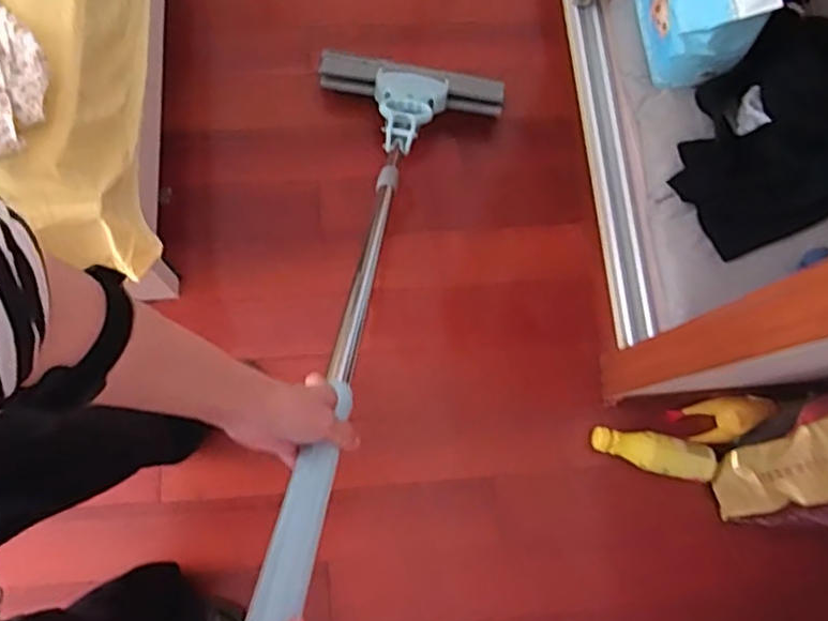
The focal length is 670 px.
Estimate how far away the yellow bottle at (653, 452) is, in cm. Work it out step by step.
Edge pixels: (590, 437), (717, 469)
True size ≈ 24.1 cm
Apparent size = √((717 − 590)² + (469 − 437)²) = 131 px
Distance from the camera = focal length × true size ÷ apparent size = 670 × 24.1 ÷ 131 = 123.3 cm
